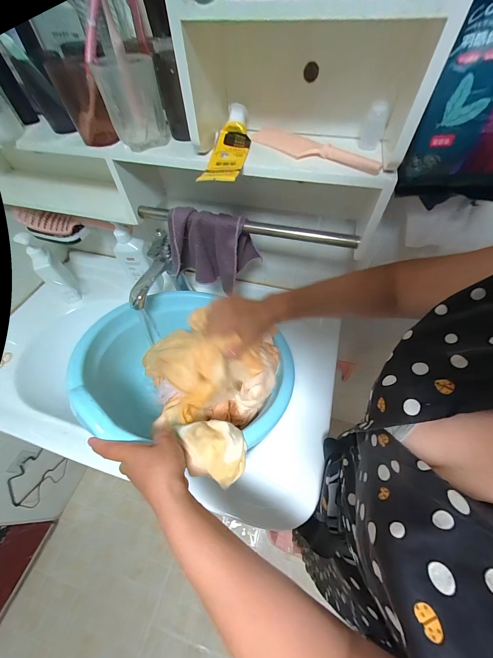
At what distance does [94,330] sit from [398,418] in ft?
1.622

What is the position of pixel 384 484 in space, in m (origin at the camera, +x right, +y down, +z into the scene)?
(0.104, 0.117, 0.186)

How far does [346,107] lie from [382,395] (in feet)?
1.114

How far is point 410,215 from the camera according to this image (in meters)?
0.381

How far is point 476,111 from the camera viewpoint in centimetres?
23.6

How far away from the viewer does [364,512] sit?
0.619ft

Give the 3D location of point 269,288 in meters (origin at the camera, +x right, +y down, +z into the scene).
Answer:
(0.060, -0.103, 0.631)

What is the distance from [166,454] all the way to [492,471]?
11.45 inches

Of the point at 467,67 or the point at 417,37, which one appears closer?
the point at 467,67

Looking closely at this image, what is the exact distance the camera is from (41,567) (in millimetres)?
903

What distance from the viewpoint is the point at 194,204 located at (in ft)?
1.688

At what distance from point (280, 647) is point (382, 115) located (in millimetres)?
523

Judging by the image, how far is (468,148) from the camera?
25.6cm

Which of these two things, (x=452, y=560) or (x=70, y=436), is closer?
(x=452, y=560)

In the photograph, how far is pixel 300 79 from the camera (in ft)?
1.055

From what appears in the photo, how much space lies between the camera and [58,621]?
850 millimetres

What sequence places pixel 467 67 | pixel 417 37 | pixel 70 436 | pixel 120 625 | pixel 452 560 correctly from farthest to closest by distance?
1. pixel 120 625
2. pixel 70 436
3. pixel 417 37
4. pixel 467 67
5. pixel 452 560

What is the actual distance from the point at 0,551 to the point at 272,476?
116.9cm

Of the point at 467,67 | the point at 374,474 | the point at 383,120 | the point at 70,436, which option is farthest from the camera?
the point at 70,436

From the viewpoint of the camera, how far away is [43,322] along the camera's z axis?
2.022 ft

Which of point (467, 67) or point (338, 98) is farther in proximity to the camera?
point (338, 98)

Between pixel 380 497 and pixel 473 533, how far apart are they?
53 mm

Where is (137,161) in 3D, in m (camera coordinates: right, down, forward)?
(-0.155, -0.237, 0.350)
